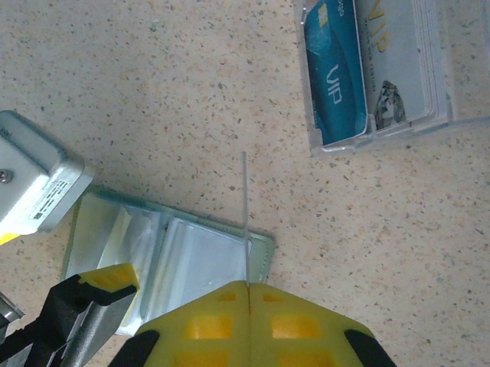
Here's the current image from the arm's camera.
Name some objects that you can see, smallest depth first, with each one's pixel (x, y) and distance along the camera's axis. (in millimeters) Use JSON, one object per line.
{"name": "white card", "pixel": [397, 93], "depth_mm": 135}
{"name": "blue card", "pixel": [335, 71], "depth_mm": 169}
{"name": "clear plastic box", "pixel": [464, 31], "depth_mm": 183}
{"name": "clear plastic box", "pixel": [178, 258], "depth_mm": 220}

